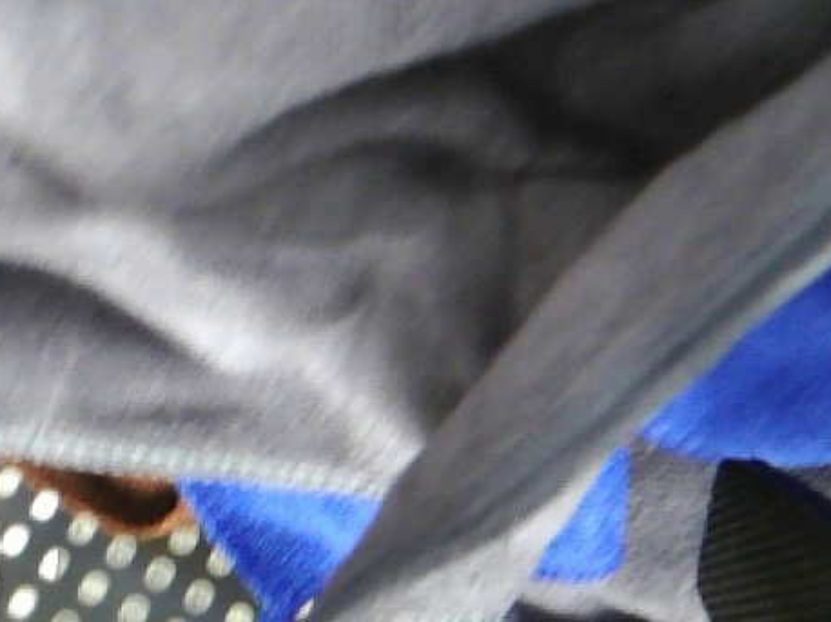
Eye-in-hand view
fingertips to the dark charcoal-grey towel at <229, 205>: 1.6cm to the left, then 4.1cm up, then 1.3cm forward
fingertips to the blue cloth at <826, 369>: 6.7cm to the right, then 1.7cm up, then 1.3cm forward
